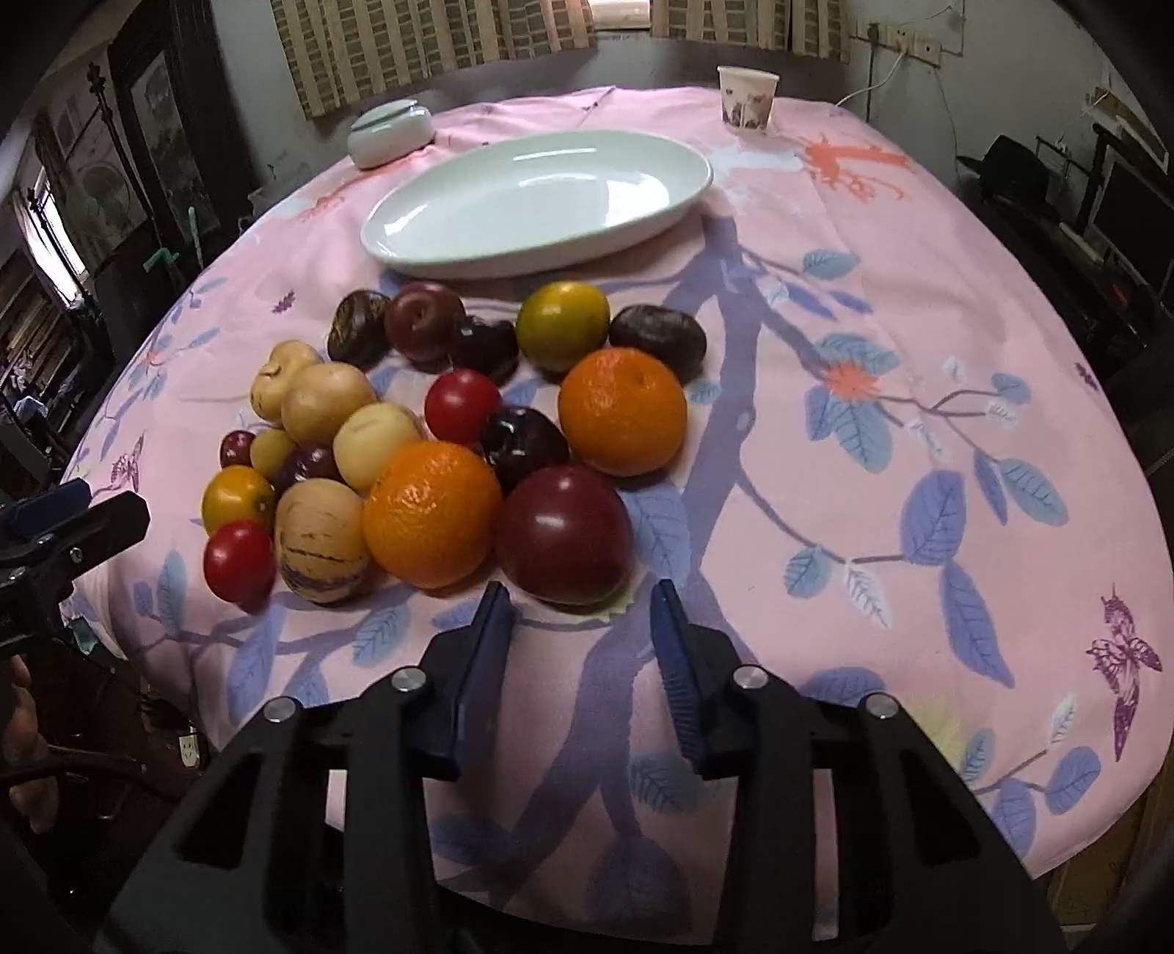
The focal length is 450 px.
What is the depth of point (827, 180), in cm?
28.5
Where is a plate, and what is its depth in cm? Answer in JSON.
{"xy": [536, 199], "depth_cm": 29.8}
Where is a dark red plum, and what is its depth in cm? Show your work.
Pixel: (563, 536)
Endpoints: (564, 464), (564, 605)
Apparent size = 605 − 464 = 141 px
Actual size ≈ 4.0 cm
Distance from the camera = focal length × actual size ÷ apparent size = 450 × 4.0 ÷ 141 = 12.8 cm
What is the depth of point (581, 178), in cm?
31.4
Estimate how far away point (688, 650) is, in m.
0.088
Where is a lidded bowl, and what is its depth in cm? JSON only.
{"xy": [391, 134], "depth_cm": 46.2}
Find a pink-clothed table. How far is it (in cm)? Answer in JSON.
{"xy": [918, 309], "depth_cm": 18.7}
